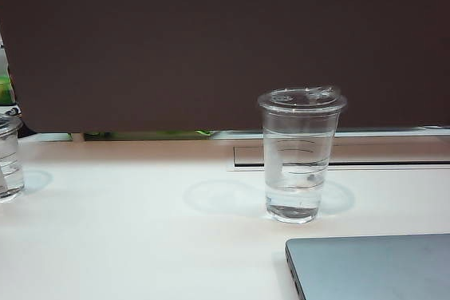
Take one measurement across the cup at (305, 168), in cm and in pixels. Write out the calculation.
Physical span ≈ 15.8 cm
Endpoints: (301, 87), (309, 220)
Span in the image = √((309 − 301)² + (220 − 87)²) = 133 px
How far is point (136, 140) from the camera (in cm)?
73.6
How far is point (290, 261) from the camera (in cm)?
35.0
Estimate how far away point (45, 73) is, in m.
0.678
